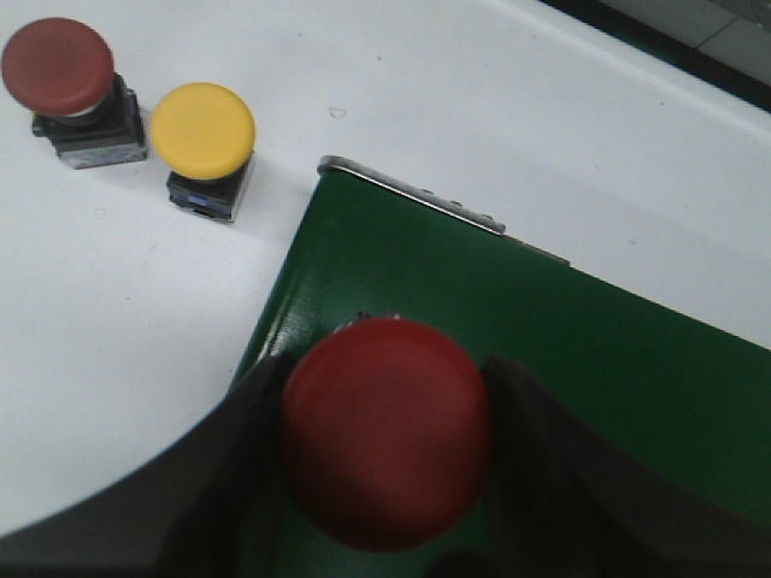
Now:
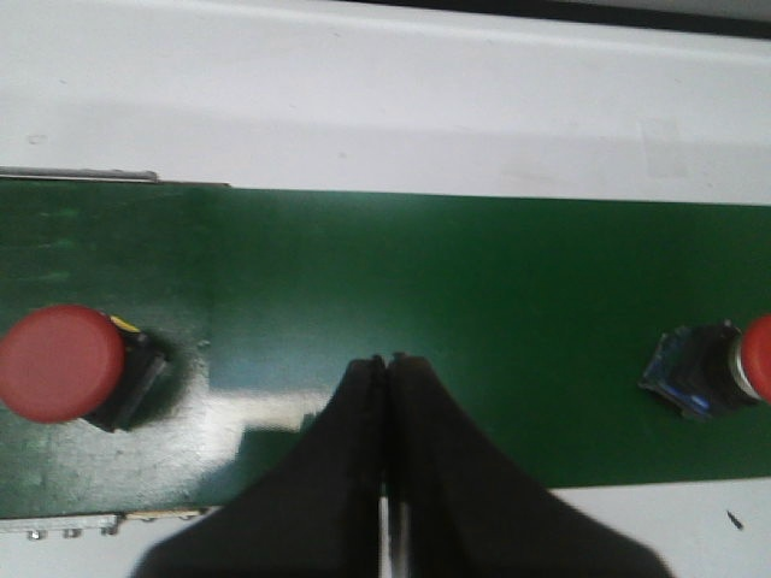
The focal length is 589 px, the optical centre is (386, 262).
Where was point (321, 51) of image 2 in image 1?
[641, 116]
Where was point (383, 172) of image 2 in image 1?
[667, 275]
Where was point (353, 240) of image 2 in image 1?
[678, 374]
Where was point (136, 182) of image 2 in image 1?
[480, 228]
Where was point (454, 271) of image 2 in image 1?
out of view
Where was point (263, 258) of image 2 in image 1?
[581, 361]
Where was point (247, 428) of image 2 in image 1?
hidden
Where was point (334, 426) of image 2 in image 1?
on the gripper
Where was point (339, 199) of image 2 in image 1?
[675, 321]
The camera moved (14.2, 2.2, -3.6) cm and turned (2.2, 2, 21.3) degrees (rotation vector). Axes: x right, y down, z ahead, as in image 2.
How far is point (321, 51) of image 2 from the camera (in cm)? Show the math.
Same point in image 1: (641, 116)
Lens distortion: small
Without the rotation = (641, 116) rotated by (-2.2, -2, -21.3) degrees = (550, 64)
Shift in x = 550 - 321 = 229 px
Pixels from centre = 550 - 386 = 164 px
Depth = (focal length * move right - pixels from centre * move ahead) / shift = (589 * 14.2 - 164 * (-3.6)) / 229 = (8363.8 - (-590.4)) / 229 = 8954.2 / 229 = 39.1 cm
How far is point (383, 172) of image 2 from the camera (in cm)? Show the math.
Same point in image 1: (667, 275)
Lens distortion: small
Without the rotation = (667, 275) rotated by (-2.2, -2, -21.3) degrees = (632, 199)
Shift in x = 632 - 383 = 249 px
Pixels from centre = 632 - 386 = 246 px
Depth = (focal length * move right - pixels from centre * move ahead) / shift = (589 * 14.2 - 246 * (-3.6)) / 249 = (8363.8 - (-885.6)) / 249 = 9249.4 / 249 = 37.1 cm
